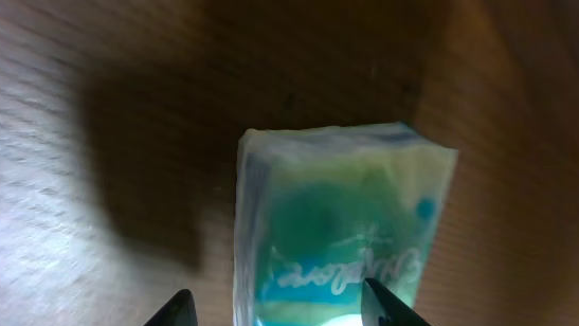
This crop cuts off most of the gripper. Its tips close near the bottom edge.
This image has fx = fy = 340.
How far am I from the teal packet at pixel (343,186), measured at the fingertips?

roughly 1.7 in

